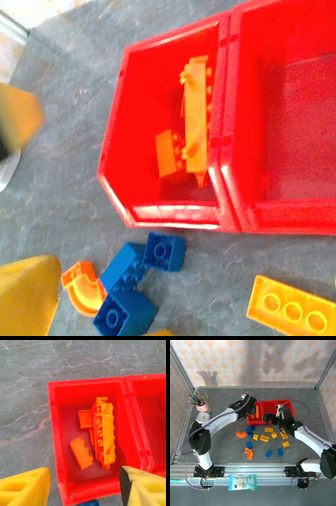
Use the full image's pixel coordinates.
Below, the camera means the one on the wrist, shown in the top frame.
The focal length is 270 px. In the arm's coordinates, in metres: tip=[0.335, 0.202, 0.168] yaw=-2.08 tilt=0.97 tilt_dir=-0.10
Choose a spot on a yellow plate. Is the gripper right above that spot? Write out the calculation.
Yellow plate: pixel (295, 308)
Spot straight below the gripper: (295, 275)
Gap right in the image: about -0.001 m
Gap up in the image: about -0.022 m
Image right, in the arm's axes = (cos(yaw), sin(yaw)) = (cos(-2.08), sin(-2.08)) = (-0.487, -0.873)
Image up, in the arm's axes = (-sin(yaw), cos(yaw)) = (0.873, -0.487)
Move = gap right * image right + gap up * image up = -0.001 * (-0.487, -0.873) + (-0.022) * (0.873, -0.487) = (-0.019, 0.012) m
New position = tip + move = (0.335, 0.202) + (-0.019, 0.012) = (0.316, 0.214) m
Distance to move = sqrt((-0.019)^2 + 0.012^2) = 0.022 m
Lined up (within 0.02 m)? 0.022 >= 0.02, so no
